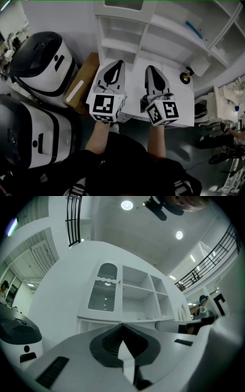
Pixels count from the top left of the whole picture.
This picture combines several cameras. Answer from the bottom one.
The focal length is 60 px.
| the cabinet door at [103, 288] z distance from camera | 0.448 metres |
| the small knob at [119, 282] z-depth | 0.500 metres |
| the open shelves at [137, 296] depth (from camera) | 0.715 metres |
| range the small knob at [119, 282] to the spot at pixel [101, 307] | 0.259 metres |
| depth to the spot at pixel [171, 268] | 3.444 metres |
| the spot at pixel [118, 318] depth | 0.367 metres |
